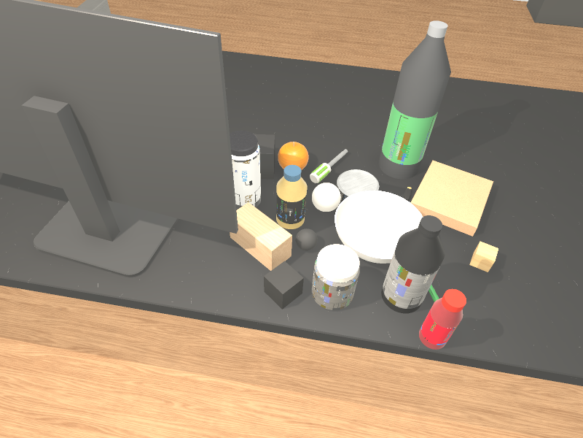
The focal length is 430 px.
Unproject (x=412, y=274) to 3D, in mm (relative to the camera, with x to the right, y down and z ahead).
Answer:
(177, 81, 627)

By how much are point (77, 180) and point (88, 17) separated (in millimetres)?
270

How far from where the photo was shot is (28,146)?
2.258ft

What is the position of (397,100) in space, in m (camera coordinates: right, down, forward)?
(0.201, -0.225, 0.816)

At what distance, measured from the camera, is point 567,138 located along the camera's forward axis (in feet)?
3.423

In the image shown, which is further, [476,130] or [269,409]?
[269,409]

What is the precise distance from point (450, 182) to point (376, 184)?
15.8 cm

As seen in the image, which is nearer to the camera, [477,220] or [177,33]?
[177,33]

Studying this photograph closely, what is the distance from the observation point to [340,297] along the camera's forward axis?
67.1cm

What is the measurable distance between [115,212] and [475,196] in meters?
0.705

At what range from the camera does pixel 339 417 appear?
122.6 cm

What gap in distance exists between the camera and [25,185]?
34.39 inches

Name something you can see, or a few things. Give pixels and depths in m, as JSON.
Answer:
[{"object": "ball", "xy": [326, 197], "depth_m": 0.811}, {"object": "jar", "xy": [335, 277], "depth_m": 0.636}, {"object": "monitor", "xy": [115, 128], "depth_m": 0.599}, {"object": "bottle", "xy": [414, 266], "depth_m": 0.615}]

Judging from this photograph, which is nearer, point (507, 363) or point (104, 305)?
point (507, 363)

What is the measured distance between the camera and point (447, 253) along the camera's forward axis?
792 millimetres

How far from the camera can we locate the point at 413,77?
759mm

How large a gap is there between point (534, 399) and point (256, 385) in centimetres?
82.8

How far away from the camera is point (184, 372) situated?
1299 mm
